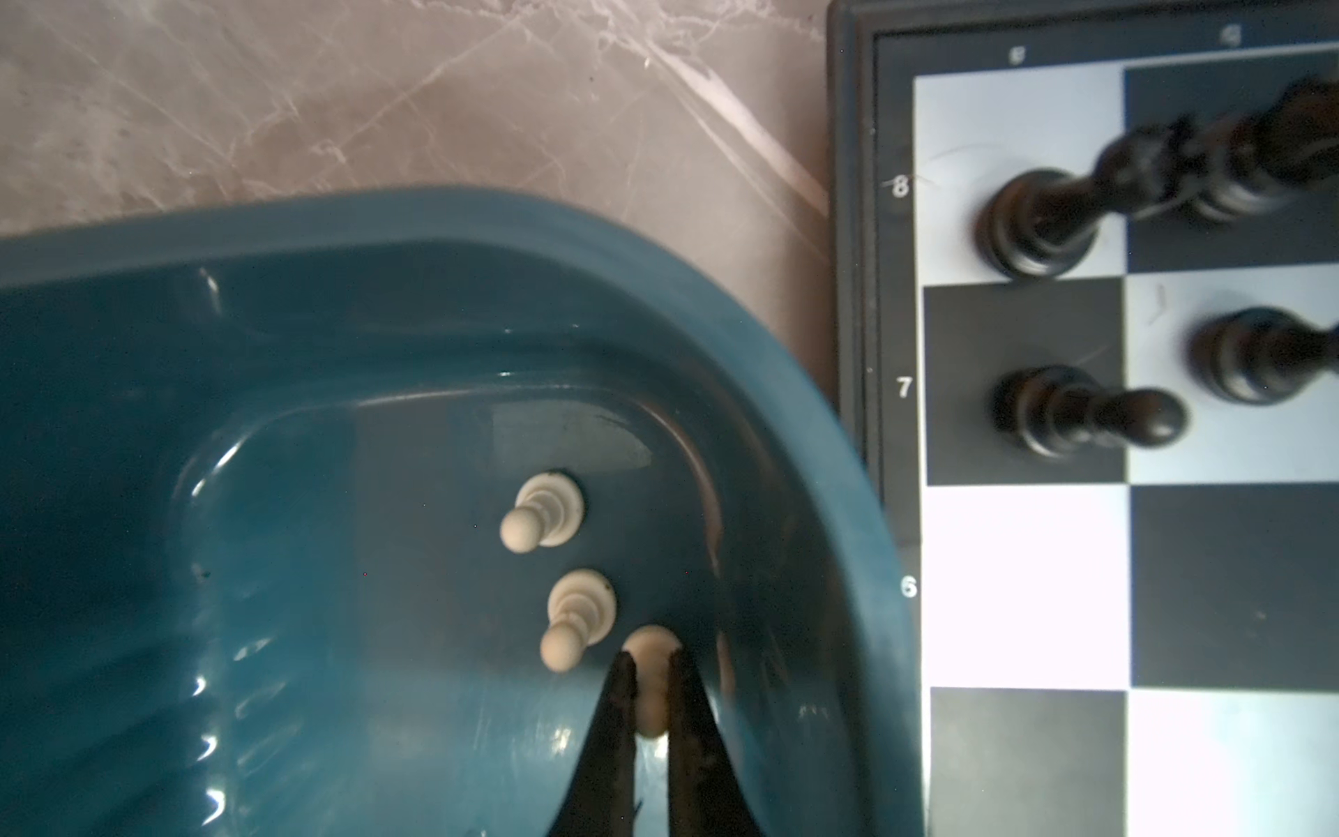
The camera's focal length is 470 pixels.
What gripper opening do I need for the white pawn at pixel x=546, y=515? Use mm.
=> 16
